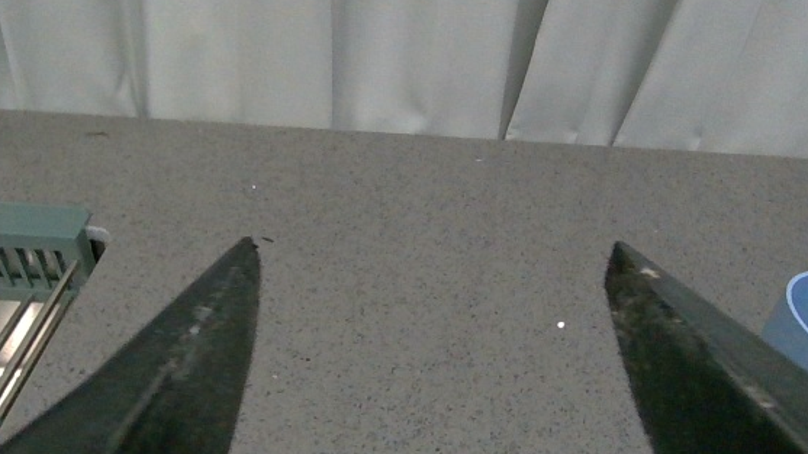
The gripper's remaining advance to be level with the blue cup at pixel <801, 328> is 0.134 metres.
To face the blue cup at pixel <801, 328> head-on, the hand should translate 0.213 metres right and 0.159 metres down.
